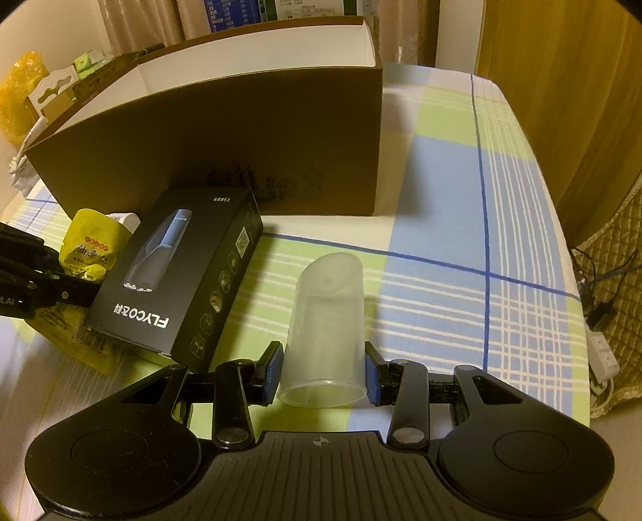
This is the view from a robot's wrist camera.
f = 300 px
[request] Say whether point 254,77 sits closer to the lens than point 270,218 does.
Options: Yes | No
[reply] Yes
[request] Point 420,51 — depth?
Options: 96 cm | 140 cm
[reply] 96 cm
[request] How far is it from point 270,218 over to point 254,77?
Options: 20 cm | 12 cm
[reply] 12 cm
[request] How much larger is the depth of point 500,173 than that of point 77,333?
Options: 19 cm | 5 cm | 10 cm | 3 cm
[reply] 10 cm
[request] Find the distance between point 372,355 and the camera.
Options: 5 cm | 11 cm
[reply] 11 cm
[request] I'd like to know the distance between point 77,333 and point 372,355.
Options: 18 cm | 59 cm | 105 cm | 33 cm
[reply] 18 cm
